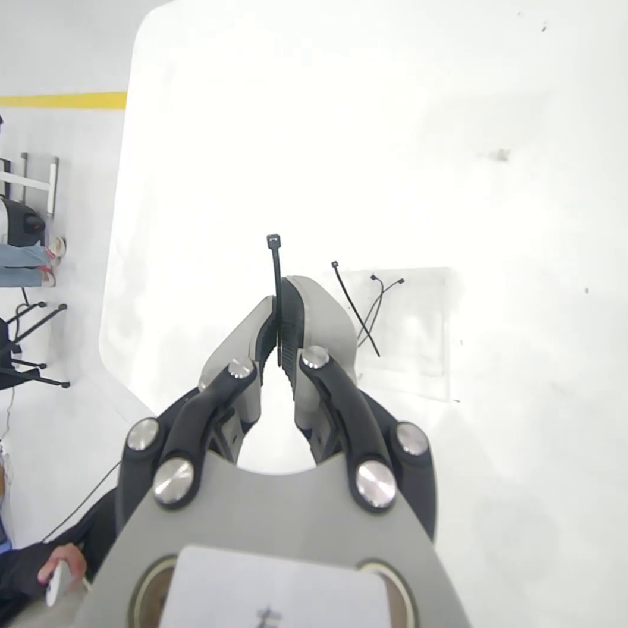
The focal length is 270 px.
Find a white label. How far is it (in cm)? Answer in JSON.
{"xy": [219, 587], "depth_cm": 4.3}
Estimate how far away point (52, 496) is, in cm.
240.8
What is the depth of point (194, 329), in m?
0.36
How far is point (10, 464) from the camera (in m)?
2.95
